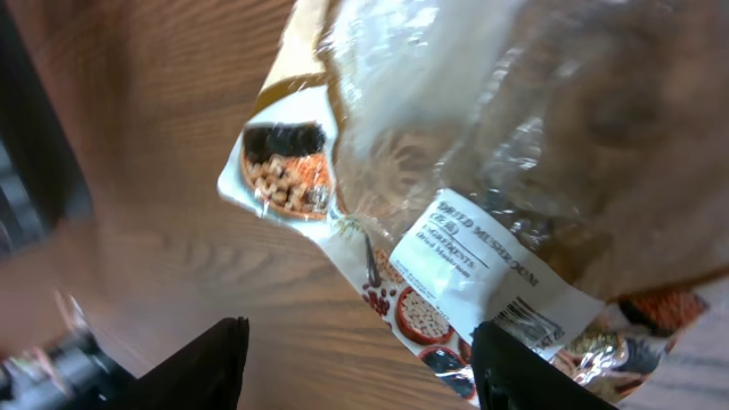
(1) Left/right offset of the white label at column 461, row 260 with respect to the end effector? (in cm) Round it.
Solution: right by 3
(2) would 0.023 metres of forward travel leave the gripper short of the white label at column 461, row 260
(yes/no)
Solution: no
